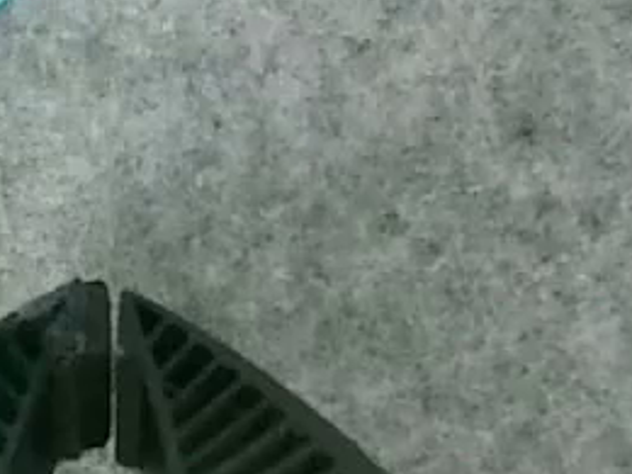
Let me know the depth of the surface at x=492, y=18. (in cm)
around 14.0 cm
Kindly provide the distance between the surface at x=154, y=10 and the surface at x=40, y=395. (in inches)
around 2.1 in
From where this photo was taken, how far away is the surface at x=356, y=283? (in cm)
around 13.9 cm
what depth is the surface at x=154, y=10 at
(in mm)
around 138 mm
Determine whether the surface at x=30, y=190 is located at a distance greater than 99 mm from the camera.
yes
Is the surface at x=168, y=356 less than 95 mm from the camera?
no
